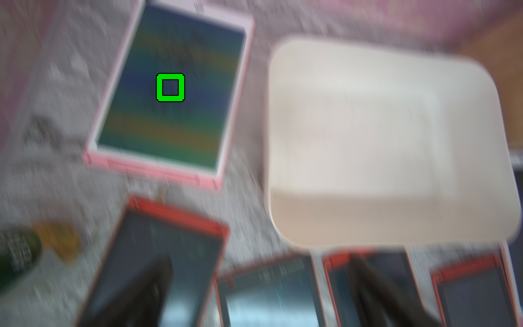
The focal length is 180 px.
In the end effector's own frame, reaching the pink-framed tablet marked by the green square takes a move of 0.137 m to the left, 0.054 m up and 0.237 m forward.
